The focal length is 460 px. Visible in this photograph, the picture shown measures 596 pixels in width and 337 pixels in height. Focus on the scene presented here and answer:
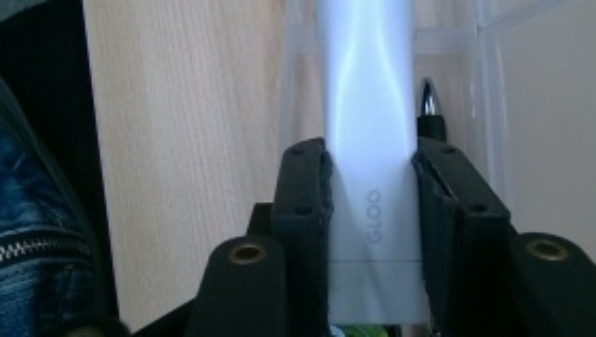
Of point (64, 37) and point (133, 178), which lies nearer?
point (133, 178)

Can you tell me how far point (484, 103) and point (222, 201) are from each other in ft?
0.354

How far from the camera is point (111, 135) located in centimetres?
18.5

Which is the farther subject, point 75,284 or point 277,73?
point 75,284

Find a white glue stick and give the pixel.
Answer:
(362,79)

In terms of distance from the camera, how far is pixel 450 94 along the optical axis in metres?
0.178

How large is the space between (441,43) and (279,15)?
0.221ft

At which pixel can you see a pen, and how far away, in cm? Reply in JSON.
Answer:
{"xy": [428, 105], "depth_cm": 17.3}

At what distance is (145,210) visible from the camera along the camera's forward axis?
0.178m

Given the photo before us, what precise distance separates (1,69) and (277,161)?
196mm

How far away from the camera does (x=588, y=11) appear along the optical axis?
179mm

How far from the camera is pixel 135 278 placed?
0.571ft

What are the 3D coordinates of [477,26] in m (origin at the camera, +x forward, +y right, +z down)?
(0.182, 0.074, -0.058)

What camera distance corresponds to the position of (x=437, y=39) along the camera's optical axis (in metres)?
0.182

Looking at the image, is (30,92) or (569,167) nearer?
(569,167)

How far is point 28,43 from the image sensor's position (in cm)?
27.8

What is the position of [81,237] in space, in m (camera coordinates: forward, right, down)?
(0.219, -0.098, 0.031)

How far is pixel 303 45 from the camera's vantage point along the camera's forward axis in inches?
7.32

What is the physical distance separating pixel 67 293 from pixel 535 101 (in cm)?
20.7
